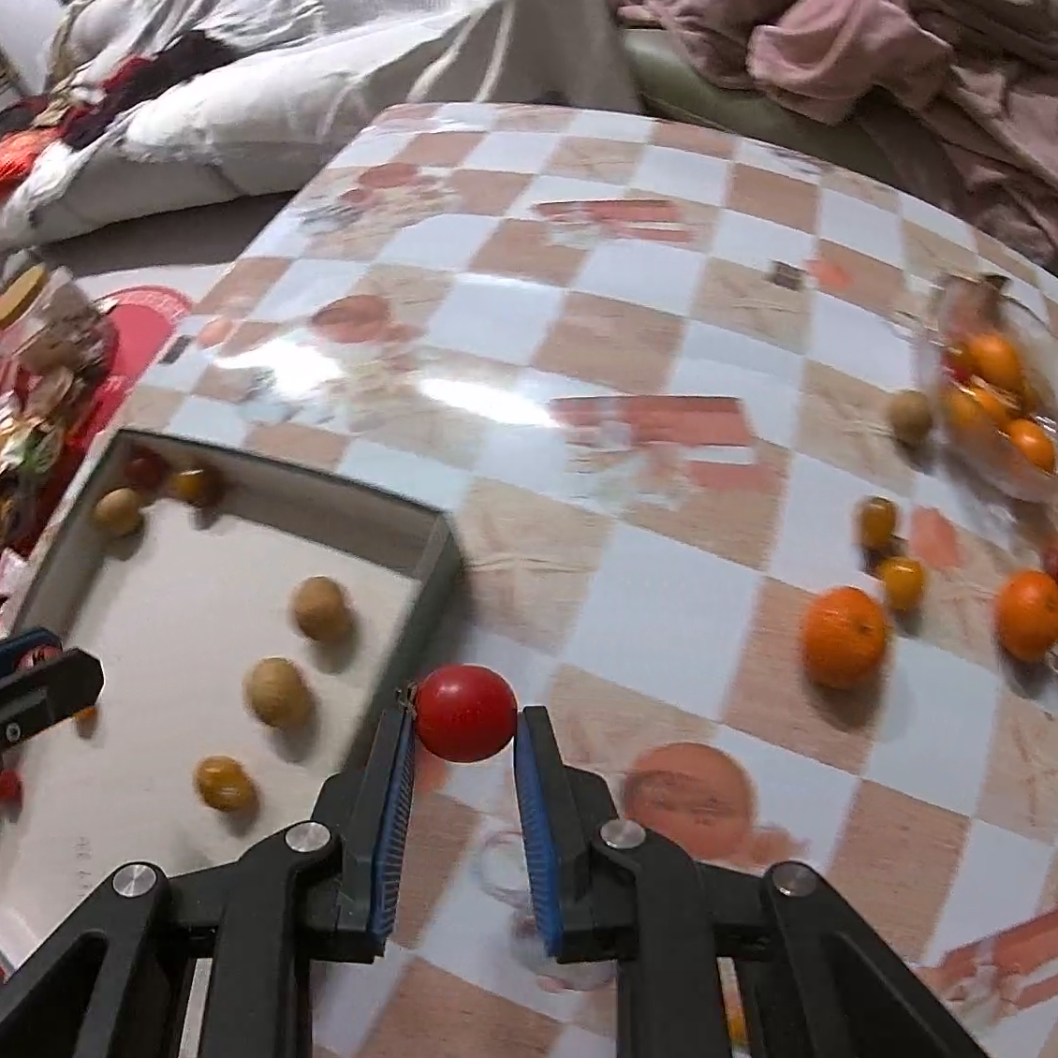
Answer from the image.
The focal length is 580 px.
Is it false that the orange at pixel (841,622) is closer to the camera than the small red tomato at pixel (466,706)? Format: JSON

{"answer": "yes"}

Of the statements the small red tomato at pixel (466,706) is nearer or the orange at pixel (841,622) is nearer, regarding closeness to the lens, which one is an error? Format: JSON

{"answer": "the orange is nearer"}

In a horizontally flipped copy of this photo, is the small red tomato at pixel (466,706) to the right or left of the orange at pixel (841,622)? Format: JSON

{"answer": "right"}

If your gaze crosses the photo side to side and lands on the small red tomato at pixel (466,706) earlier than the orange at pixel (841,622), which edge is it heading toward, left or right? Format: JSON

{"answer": "right"}

